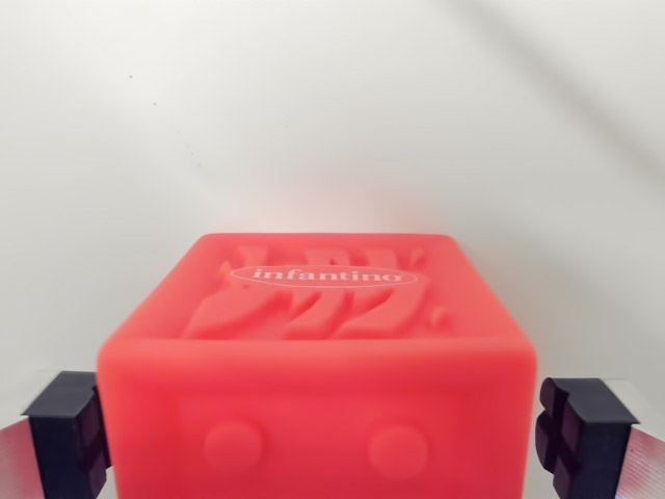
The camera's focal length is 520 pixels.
Relative to the camera, the spot at pixel [187, 103] sits at a depth of 0.099 m.
The distance between the lens and the spot at pixel [418, 97] is 0.099 m.
The spot at pixel [245, 264] appears at a camera distance of 0.094 m.
In this image, the depth of the spot at pixel [615, 253] is roughly 0.108 m.
